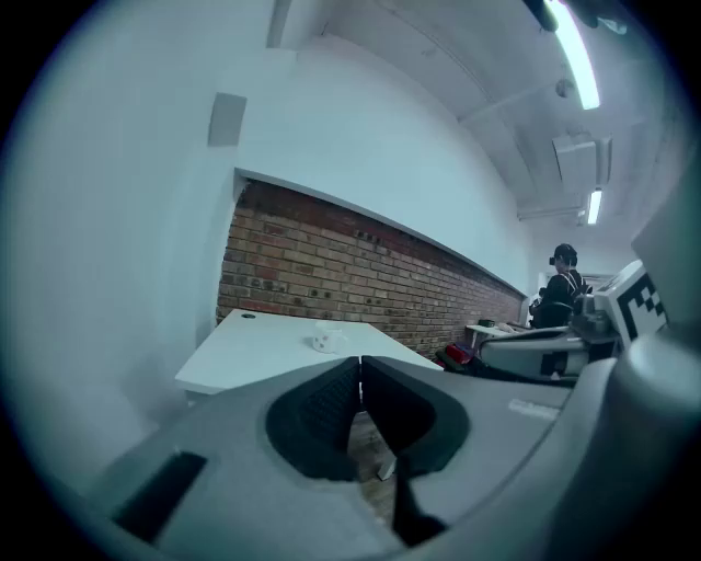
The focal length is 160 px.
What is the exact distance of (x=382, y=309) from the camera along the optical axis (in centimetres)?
113.2

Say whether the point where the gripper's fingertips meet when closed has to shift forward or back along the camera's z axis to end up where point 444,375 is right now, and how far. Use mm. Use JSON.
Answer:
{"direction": "back", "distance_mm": 39}

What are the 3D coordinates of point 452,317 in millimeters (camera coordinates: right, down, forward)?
(1017, 378, 1522)

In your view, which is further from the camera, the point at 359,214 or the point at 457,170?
the point at 457,170

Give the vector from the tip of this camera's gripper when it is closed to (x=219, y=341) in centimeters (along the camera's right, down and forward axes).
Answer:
(-42.8, 13.9, 31.0)

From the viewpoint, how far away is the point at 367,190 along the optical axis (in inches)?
33.74

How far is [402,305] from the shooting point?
120.8cm

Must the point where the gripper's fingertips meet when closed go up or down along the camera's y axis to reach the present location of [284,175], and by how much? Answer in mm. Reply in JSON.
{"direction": "up", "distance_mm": 544}

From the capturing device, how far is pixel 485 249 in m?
1.51

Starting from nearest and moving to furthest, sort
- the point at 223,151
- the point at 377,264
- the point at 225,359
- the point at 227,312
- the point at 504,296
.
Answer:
the point at 225,359 → the point at 223,151 → the point at 227,312 → the point at 377,264 → the point at 504,296

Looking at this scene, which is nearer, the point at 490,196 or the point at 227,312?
the point at 227,312

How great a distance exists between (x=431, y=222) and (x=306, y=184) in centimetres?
87.1

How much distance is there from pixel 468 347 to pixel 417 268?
3.634 ft

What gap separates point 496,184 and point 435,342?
2.32m

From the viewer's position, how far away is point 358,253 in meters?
1.03

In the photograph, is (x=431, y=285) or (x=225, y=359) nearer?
(x=225, y=359)

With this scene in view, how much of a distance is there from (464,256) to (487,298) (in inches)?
43.81

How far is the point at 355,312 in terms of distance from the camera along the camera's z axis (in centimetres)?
104.3

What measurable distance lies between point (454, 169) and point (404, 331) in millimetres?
1511

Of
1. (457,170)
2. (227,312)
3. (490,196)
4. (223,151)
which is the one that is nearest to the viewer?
(223,151)

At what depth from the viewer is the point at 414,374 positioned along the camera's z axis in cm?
8.0

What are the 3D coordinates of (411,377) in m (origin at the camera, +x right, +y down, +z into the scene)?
(0.031, 0.052, 0.078)

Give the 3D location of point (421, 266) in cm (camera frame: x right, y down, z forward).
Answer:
(54.5, -10.8, 127.2)

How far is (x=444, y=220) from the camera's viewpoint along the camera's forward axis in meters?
1.16

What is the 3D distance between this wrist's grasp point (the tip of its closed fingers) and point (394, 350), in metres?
0.65

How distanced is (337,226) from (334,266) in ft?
0.80

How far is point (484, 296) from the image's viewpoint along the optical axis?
1852 mm
